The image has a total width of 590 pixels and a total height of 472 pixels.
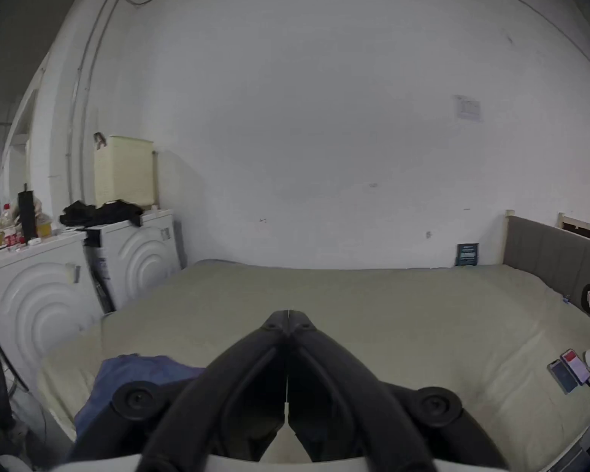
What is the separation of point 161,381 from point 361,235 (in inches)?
44.26

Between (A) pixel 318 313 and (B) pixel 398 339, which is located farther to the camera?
(A) pixel 318 313

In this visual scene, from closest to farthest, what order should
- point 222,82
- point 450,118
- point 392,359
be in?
point 392,359 < point 450,118 < point 222,82

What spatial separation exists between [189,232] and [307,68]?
1307 millimetres

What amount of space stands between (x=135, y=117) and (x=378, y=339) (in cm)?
210.7

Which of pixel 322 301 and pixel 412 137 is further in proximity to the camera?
pixel 412 137

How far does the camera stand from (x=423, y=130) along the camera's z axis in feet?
3.243

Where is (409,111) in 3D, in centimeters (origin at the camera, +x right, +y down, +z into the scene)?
(65.7, -69.4, 97.8)

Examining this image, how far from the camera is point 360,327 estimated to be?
2.153ft

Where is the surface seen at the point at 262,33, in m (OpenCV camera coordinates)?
(-0.209, -1.312, 0.974)

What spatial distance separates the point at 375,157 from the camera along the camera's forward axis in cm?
107.8

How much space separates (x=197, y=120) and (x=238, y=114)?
30.1 centimetres

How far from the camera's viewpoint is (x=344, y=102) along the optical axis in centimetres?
103.2

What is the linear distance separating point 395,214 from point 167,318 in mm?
1210

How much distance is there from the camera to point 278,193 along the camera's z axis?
1213 mm

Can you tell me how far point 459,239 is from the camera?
3.562 ft

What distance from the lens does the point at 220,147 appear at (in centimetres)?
120.7

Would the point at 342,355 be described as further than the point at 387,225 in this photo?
No

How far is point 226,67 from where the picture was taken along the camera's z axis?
1070mm

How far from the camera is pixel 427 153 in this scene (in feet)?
3.335

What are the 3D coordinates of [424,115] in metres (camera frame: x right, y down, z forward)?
(0.748, -0.677, 0.965)

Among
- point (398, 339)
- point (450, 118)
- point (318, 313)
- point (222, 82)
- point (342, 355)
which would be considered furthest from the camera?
point (222, 82)

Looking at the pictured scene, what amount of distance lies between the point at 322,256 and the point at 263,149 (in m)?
0.711
